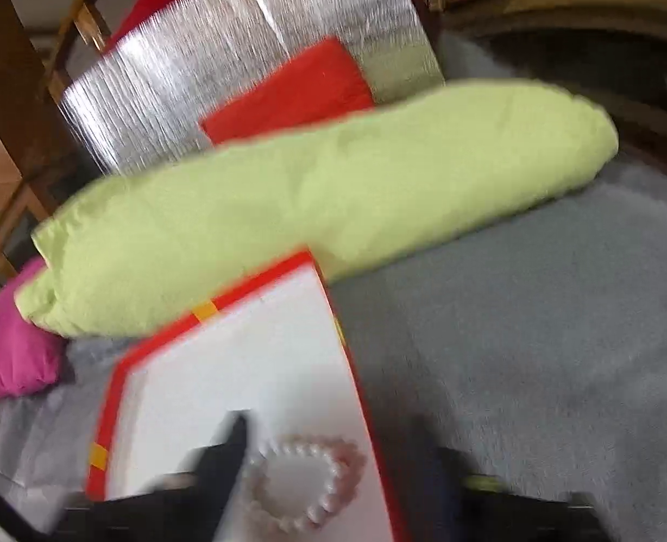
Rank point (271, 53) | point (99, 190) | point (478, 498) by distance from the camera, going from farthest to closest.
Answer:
point (271, 53) > point (99, 190) > point (478, 498)

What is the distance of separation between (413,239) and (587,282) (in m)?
0.154

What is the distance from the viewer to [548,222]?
0.259 meters

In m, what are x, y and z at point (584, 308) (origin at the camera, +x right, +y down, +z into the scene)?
(0.171, 0.017, 0.180)

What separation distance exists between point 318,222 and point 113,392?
0.909 ft

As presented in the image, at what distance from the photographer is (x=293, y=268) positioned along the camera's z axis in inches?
12.31

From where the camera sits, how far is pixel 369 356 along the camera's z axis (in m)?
0.226

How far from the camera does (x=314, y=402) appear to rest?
20.4 cm

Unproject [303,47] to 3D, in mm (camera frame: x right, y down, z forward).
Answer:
(-68, -574, 706)

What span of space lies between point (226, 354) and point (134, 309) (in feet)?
0.519

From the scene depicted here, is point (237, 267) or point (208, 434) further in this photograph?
point (237, 267)

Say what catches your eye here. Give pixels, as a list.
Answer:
- white bead bracelet (309, 485)

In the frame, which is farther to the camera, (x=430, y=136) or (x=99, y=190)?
(x=99, y=190)

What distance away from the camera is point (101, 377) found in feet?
1.336

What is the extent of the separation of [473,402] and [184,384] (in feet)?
0.820

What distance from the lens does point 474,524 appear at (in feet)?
0.196

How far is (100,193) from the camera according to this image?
461 mm

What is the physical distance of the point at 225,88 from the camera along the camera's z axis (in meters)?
0.756
